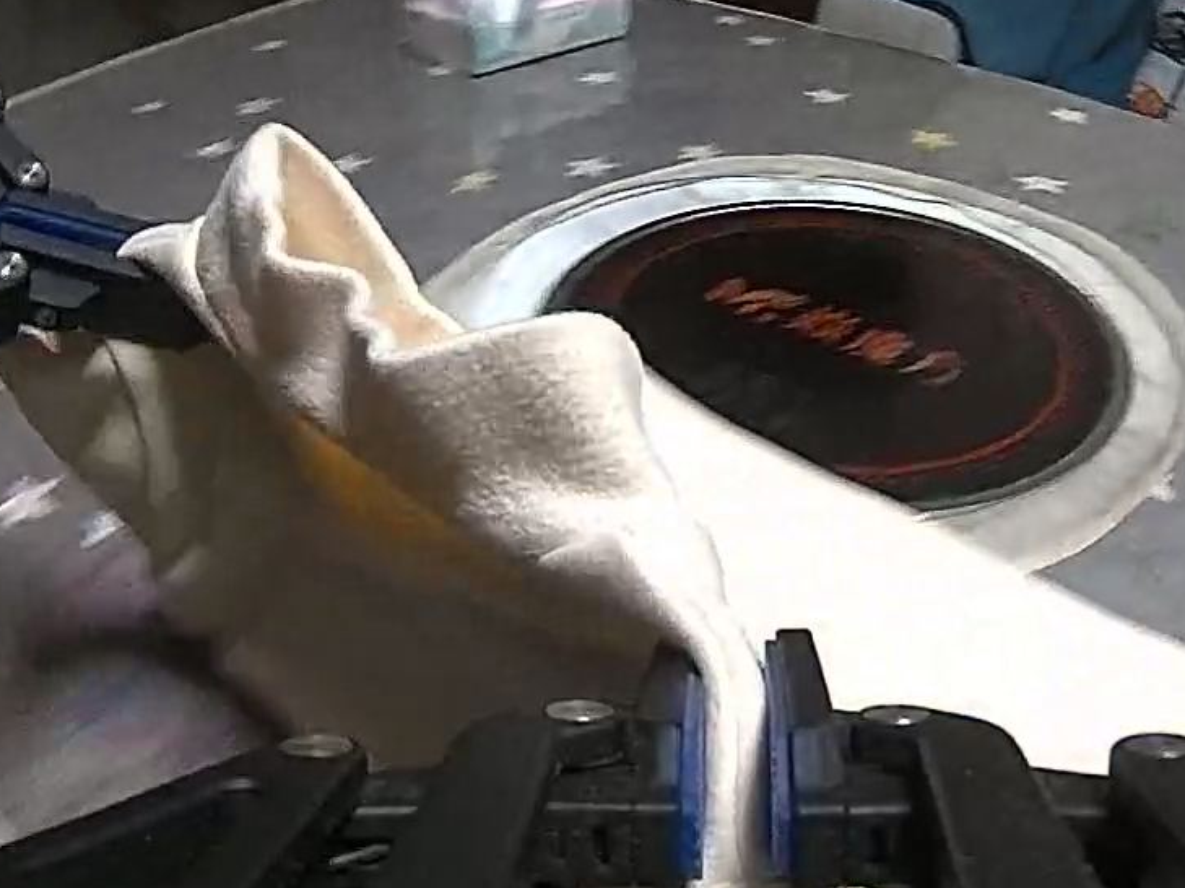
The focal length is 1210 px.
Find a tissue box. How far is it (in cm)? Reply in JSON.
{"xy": [436, 13], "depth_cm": 72.4}
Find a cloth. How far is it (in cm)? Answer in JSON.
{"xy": [507, 519], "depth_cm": 14.7}
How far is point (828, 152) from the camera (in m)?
0.640
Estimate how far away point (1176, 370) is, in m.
0.471
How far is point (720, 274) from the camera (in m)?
0.529
